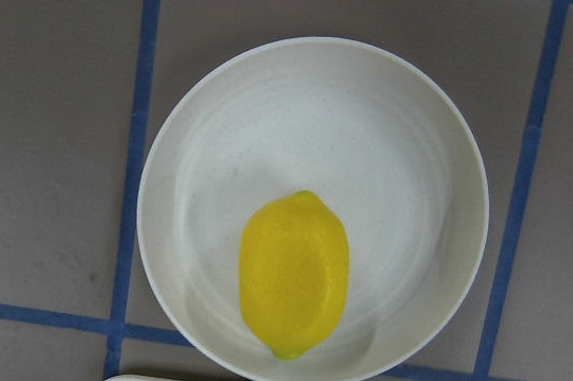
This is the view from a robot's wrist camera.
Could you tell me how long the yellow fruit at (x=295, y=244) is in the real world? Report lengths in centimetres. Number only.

8.9

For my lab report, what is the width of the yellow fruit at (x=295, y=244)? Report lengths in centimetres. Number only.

5.6

